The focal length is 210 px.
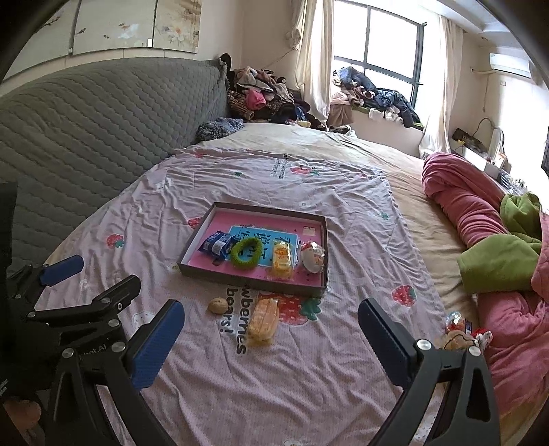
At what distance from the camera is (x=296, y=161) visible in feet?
2.84

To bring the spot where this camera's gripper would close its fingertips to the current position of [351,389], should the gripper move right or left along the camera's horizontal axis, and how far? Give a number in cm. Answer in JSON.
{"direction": "right", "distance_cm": 12.1}

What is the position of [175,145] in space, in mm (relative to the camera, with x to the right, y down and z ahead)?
(-530, -516, 986)

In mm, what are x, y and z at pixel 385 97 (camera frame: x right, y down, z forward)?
(1482, -1860, 1991)

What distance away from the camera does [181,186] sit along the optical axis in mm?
660

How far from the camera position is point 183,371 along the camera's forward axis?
0.26m

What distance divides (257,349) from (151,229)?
1.368ft

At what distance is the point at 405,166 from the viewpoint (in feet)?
3.50

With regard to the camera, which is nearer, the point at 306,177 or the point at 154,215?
the point at 154,215

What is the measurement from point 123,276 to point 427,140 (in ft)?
10.71

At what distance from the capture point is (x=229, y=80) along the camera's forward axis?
1.51 meters

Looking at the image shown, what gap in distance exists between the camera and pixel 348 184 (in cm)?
73.1

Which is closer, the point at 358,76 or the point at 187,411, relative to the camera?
the point at 187,411

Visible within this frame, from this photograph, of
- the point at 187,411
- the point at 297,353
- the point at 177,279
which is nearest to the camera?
the point at 187,411

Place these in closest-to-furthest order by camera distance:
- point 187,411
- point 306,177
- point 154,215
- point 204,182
point 187,411 < point 154,215 < point 204,182 < point 306,177

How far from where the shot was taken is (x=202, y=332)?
320mm

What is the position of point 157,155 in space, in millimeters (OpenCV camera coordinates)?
(-566, -418, 867)

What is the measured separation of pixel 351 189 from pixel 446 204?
431 mm

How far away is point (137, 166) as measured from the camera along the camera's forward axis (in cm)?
75.1

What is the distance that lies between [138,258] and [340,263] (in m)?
0.47

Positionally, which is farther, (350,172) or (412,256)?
(350,172)

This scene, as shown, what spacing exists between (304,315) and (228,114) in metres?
1.72

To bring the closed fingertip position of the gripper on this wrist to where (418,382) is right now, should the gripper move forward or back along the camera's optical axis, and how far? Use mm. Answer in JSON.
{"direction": "back", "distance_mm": 84}

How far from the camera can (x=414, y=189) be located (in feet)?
2.67

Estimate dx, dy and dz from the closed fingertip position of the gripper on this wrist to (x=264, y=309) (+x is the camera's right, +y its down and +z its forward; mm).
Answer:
(-14, 81, 212)

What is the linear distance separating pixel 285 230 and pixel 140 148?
77.0 cm

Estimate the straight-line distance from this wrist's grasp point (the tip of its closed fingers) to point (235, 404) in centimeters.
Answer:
22.4
